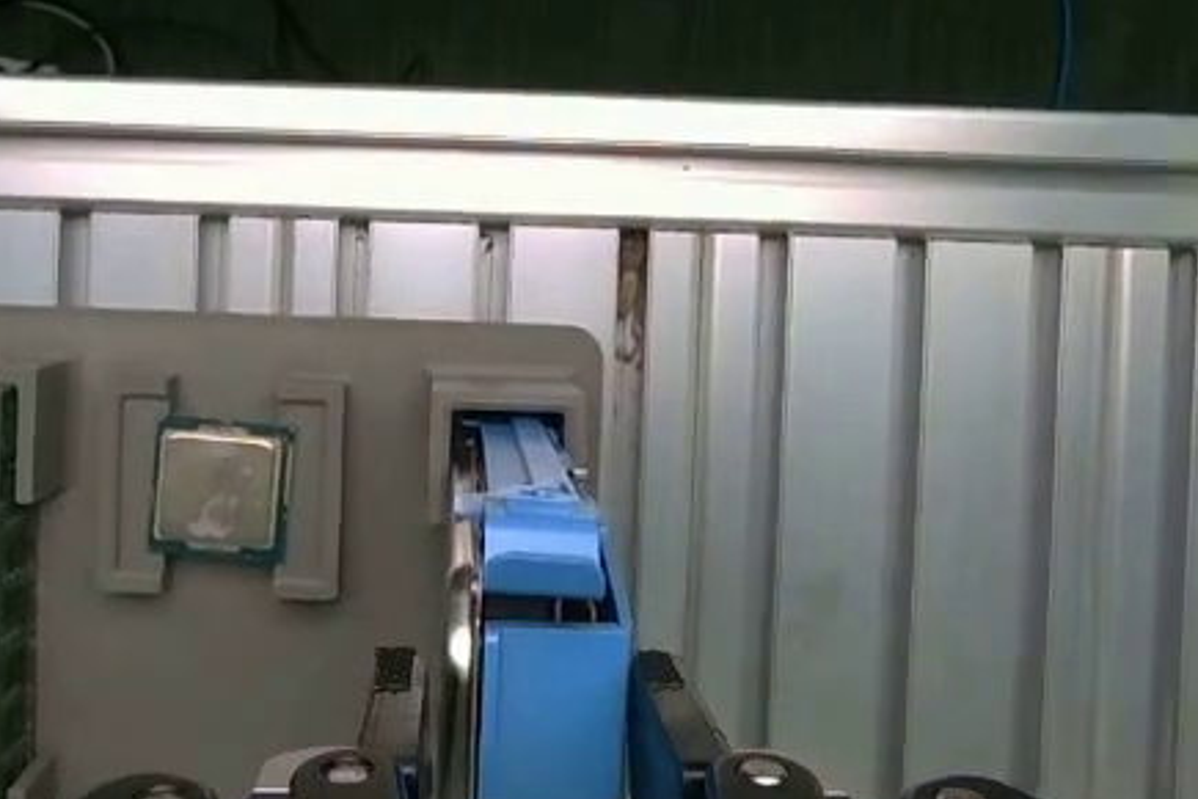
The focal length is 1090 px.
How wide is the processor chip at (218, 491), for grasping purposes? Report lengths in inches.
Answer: 1.5 in.
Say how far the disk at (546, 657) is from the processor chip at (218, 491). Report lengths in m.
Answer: 0.163 m.
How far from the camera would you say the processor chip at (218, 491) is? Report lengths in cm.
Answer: 29.1 cm.
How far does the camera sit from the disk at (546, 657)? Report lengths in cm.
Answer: 14.8 cm.
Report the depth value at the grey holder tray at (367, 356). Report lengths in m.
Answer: 0.304 m.
